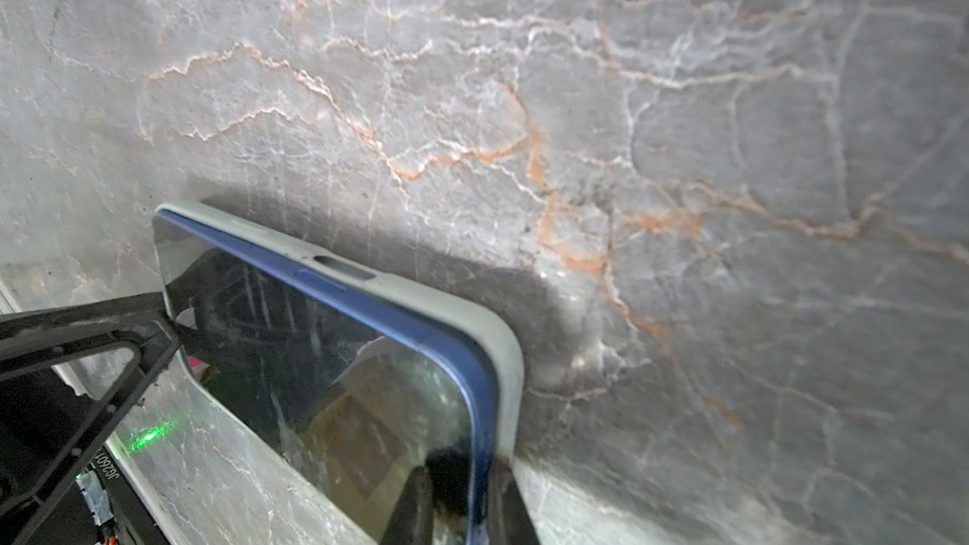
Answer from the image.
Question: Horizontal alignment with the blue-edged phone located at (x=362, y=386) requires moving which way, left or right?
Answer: Left, no doubt.

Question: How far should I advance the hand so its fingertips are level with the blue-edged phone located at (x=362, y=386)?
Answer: Estimated 15 millimeters.

